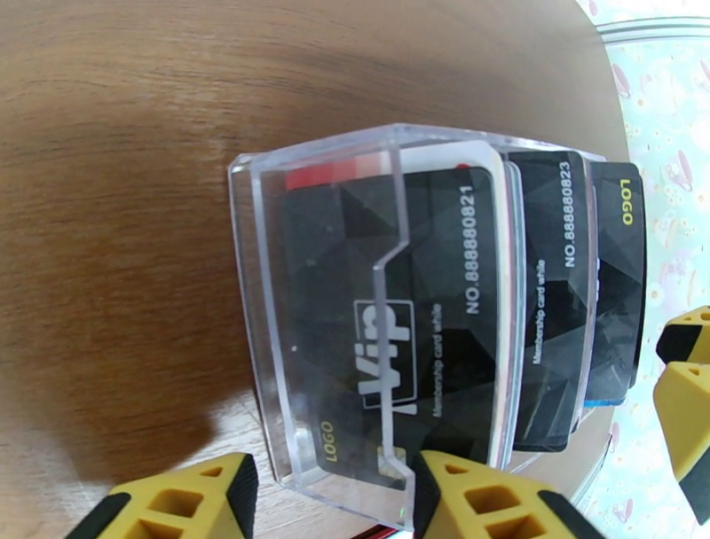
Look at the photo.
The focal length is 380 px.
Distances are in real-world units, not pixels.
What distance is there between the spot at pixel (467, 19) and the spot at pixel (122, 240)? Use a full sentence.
The spot at pixel (467, 19) and the spot at pixel (122, 240) are 17.9 centimeters apart.

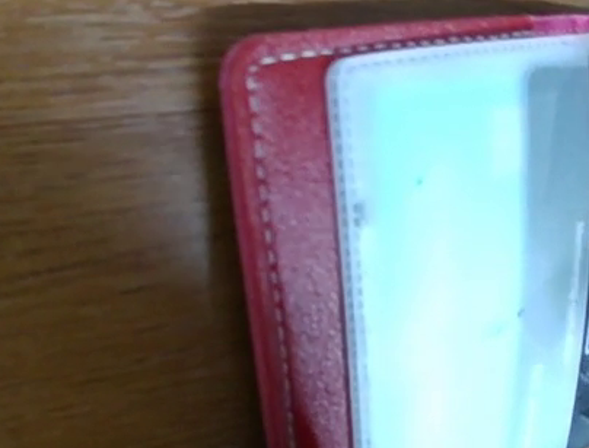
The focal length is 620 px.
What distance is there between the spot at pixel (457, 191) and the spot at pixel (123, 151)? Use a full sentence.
The spot at pixel (457, 191) and the spot at pixel (123, 151) are 4.9 centimeters apart.

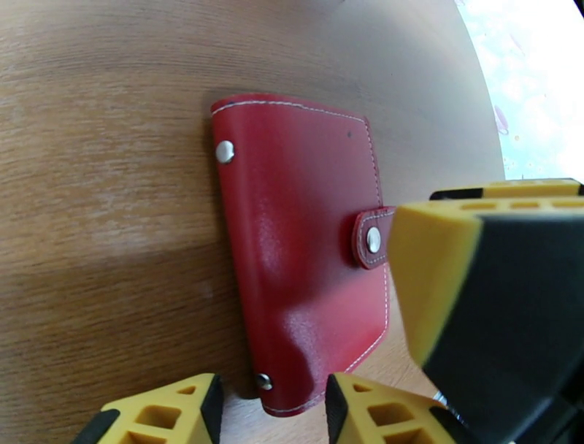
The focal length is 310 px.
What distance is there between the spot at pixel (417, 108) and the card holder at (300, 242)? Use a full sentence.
The spot at pixel (417, 108) and the card holder at (300, 242) are 15.2 centimeters apart.

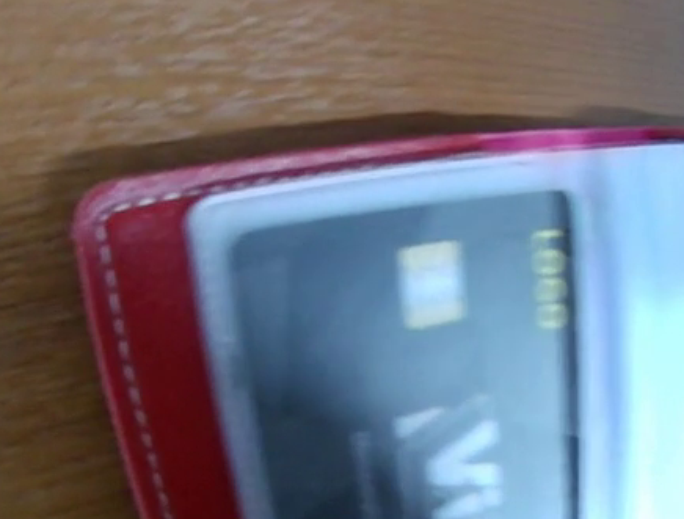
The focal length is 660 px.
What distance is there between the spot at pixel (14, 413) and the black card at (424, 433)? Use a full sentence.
The spot at pixel (14, 413) and the black card at (424, 433) are 5.5 centimeters apart.

